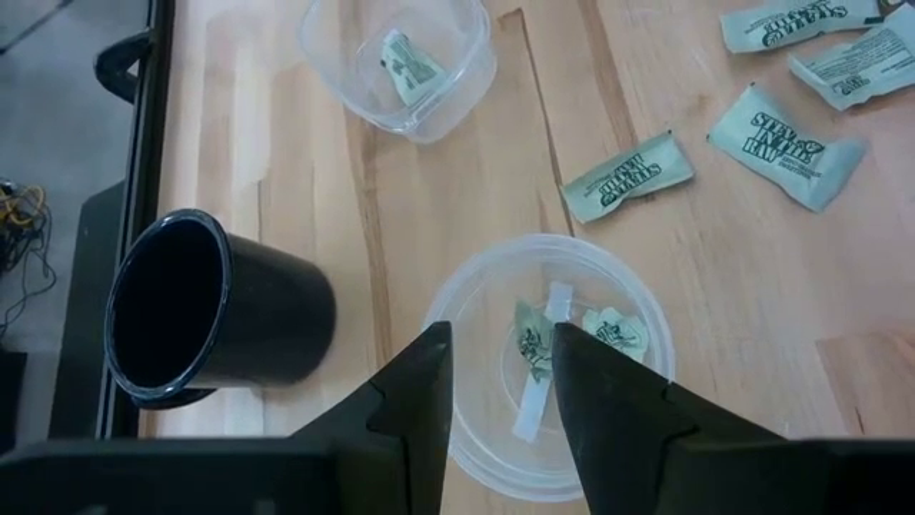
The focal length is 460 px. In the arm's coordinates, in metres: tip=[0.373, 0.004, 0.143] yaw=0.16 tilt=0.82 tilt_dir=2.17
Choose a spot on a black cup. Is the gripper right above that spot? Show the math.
Black cup: at (220, 315)
Spot straight below the gripper: (601, 392)
Gap right in the picture: about -0.158 m
Gap up in the picture: about 0.035 m
Picture right, in the arm's axes = (cos(yaw), sin(yaw)) = (cos(0.16), sin(0.16)) = (0.987, 0.159)
Picture up, in the arm's axes = (-sin(yaw), cos(yaw)) = (-0.159, 0.987)
Move = gap right * picture right + gap up * picture up = -0.158 * (0.987, 0.159) + 0.035 * (-0.159, 0.987) = (-0.162, 0.009) m
New position = tip + move = (0.373, 0.004) + (-0.162, 0.009) = (0.211, 0.013) m
Distance to move = sqrt((-0.162)^2 + 0.009^2) = 0.162 m
Lined up (within 0.02 m)? 0.162 >= 0.02, so no
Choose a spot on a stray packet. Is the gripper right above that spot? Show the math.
Stray packet: at (652, 166)
Spot straight below the gripper: (601, 392)
Gap right in the picture: about 0.041 m
Gap up in the picture: about 0.107 m
Picture right, in the arm's axes = (cos(yaw), sin(yaw)) = (cos(0.16), sin(0.16)) = (0.987, 0.159)
Picture up, in the arm's axes = (-sin(yaw), cos(yaw)) = (-0.159, 0.987)
Move = gap right * picture right + gap up * picture up = 0.041 * (0.987, 0.159) + 0.107 * (-0.159, 0.987) = (0.023, 0.112) m
New position = tip + move = (0.373, 0.004) + (0.023, 0.112) = (0.396, 0.116) m
Distance to move = sqrt(0.023^2 + 0.112^2) = 0.114 m
Lined up (within 0.02 m)? 0.114 >= 0.02, so no
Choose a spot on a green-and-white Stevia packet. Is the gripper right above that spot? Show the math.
Green-and-white Stevia packet: at (805, 163)
Spot straight below the gripper: (601, 392)
Gap right in the picture: about 0.102 m
Gap up in the picture: about 0.091 m
Picture right, in the arm's axes = (cos(yaw), sin(yaw)) = (cos(0.16), sin(0.16)) = (0.987, 0.159)
Picture up, in the arm's axes = (-sin(yaw), cos(yaw)) = (-0.159, 0.987)
Move = gap right * picture right + gap up * picture up = 0.102 * (0.987, 0.159) + 0.091 * (-0.159, 0.987) = (0.086, 0.106) m
New position = tip + move = (0.373, 0.004) + (0.086, 0.106) = (0.459, 0.110) m
Distance to move = sqrt(0.086^2 + 0.106^2) = 0.136 m
Lined up (within 0.02 m)? 0.136 >= 0.02, so no
